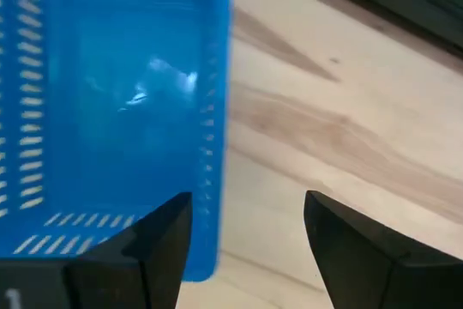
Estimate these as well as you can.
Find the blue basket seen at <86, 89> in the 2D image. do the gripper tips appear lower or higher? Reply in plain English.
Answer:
The gripper tips are lower in the 2D image.
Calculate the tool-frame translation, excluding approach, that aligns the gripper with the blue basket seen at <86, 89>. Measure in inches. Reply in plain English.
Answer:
The in-plane displacement from the gripper axis to the blue basket seen at <86, 89> amounts to 3.6 inches to the left and 1.4 inches up.
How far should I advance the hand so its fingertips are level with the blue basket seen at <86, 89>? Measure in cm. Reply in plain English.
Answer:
In the pointing direction, the distance still to close between the jaws and the blue basket seen at <86, 89> is 7.0 centimeters.
